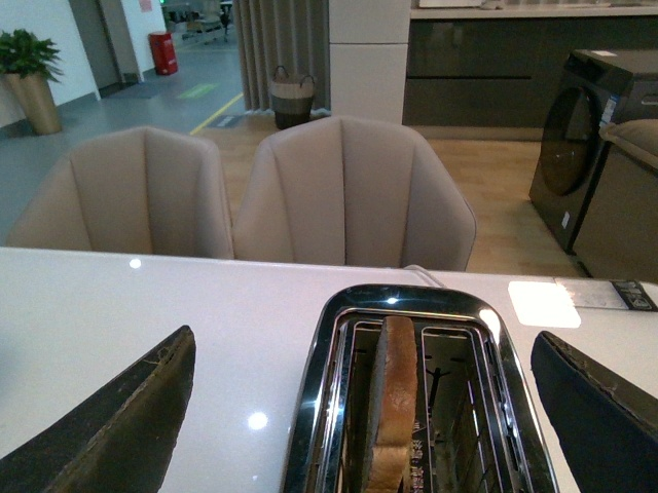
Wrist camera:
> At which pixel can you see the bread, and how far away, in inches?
(391, 394), 9 inches
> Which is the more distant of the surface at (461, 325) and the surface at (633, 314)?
The surface at (633, 314)
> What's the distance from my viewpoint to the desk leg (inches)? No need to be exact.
No desk leg visible
